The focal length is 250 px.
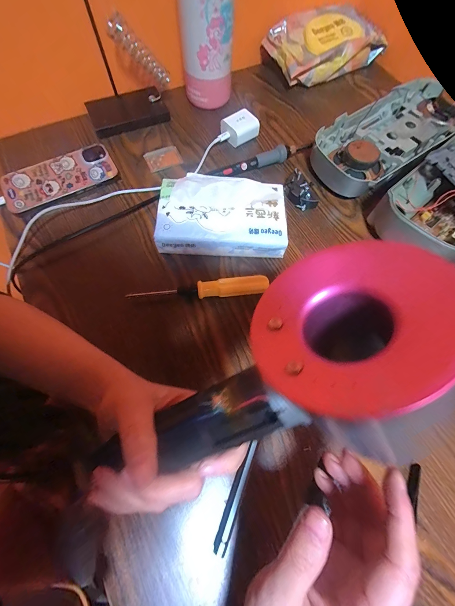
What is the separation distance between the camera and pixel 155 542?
21.1 centimetres

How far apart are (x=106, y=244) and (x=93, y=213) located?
66mm

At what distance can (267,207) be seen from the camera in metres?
0.288

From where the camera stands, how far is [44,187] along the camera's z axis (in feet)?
1.061

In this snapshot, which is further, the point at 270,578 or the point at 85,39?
the point at 85,39

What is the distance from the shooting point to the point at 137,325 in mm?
280

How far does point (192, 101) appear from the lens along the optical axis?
1.260ft

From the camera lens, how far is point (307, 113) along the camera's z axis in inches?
16.56

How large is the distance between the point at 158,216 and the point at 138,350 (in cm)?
15.2

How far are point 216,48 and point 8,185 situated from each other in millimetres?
322

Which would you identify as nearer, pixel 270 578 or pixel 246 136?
pixel 270 578

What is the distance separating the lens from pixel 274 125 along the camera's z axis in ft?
1.316

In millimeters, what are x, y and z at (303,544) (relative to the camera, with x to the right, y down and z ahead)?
(39, 126, 129)

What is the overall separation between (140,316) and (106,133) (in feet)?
0.963

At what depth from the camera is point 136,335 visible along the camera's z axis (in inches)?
10.86

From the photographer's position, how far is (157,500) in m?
0.137

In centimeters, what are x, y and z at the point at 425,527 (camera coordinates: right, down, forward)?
(17.5, 19.9, 22.1)

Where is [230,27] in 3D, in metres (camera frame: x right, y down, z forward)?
(0.003, -0.347, 0.313)

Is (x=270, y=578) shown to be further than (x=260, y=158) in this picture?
No

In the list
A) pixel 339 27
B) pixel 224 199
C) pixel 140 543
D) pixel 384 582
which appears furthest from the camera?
pixel 339 27

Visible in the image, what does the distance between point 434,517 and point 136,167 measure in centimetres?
51.7

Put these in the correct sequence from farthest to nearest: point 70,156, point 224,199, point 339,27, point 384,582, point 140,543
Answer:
point 339,27 → point 70,156 → point 224,199 → point 140,543 → point 384,582

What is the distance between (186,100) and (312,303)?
1.467 feet
